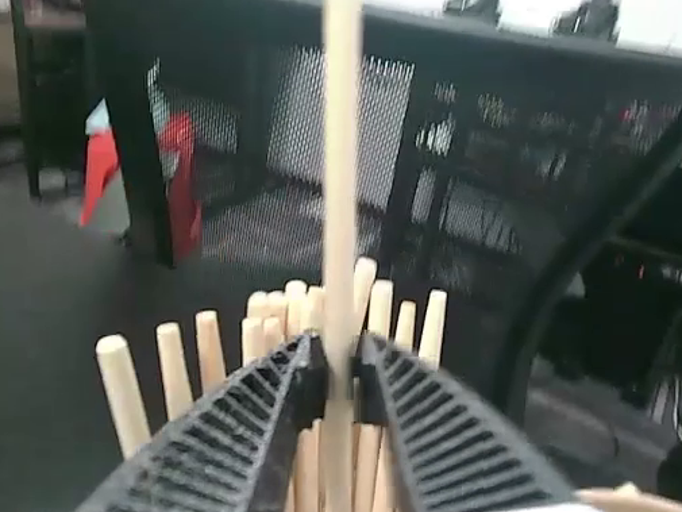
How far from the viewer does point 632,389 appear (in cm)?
166.4

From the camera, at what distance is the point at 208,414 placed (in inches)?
3.95

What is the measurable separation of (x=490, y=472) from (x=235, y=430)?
39mm

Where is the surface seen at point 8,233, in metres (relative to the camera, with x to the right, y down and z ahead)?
(-0.273, -0.019, 0.518)

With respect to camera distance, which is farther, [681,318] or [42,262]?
[681,318]

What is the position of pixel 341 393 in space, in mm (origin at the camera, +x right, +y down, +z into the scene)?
(0, 29, 132)

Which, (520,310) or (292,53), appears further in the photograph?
(520,310)

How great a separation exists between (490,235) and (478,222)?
0.020 m

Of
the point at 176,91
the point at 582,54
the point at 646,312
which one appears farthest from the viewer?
the point at 646,312

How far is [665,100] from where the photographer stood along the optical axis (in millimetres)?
403

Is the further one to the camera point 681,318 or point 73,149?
point 73,149

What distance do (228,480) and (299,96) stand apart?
361 mm

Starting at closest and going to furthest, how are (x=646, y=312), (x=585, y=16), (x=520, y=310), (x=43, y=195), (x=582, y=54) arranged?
(x=582, y=54) < (x=520, y=310) < (x=585, y=16) < (x=646, y=312) < (x=43, y=195)

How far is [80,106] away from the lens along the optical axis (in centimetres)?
209.8

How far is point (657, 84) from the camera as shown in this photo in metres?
0.390

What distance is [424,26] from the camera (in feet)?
1.177

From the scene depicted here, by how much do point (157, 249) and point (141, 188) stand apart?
0.210 ft

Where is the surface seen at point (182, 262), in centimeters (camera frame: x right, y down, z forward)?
(-14.5, 0.6, 57.1)

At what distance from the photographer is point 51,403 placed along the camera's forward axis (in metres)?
0.352

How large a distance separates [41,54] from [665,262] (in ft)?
6.508

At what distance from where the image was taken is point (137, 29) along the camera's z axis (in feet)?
1.364

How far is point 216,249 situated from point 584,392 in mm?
1376

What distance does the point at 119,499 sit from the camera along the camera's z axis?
0.084 metres
